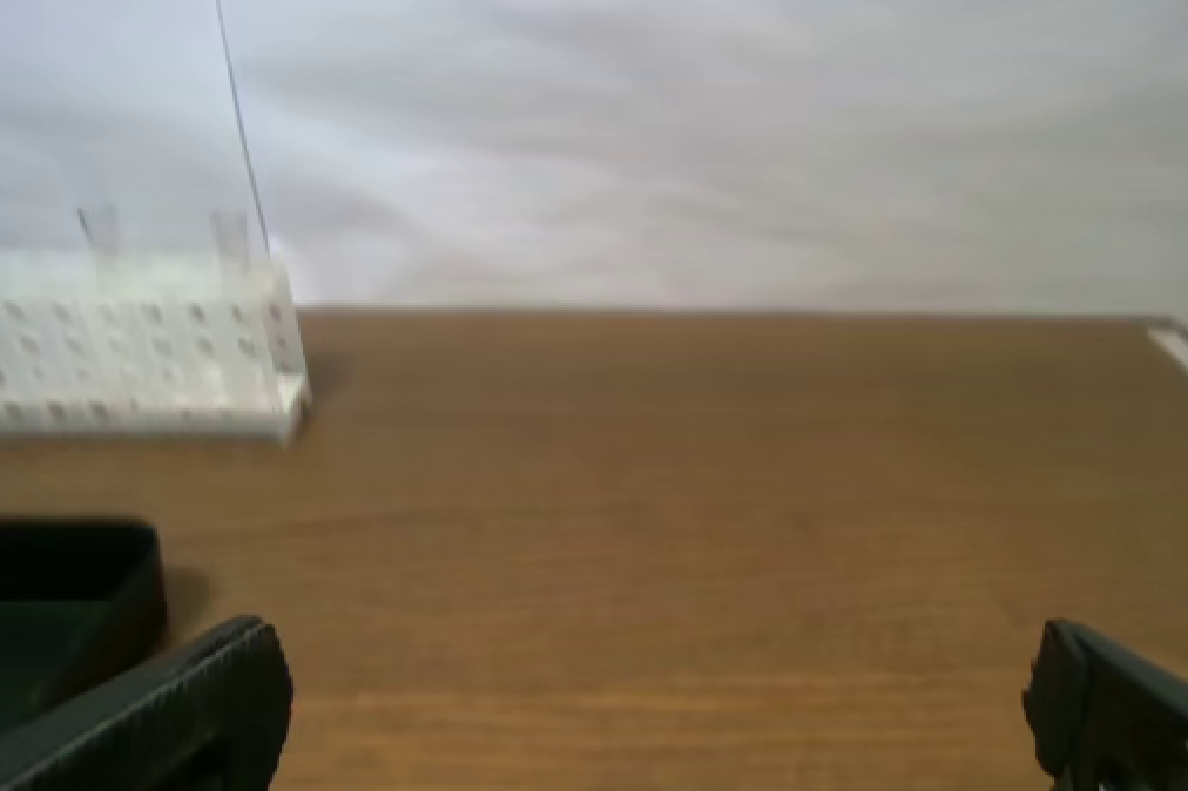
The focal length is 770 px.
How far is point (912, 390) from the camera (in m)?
0.545
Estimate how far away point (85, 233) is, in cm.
56.0
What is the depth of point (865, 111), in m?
0.578
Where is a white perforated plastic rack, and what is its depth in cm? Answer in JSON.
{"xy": [73, 341], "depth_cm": 41.0}
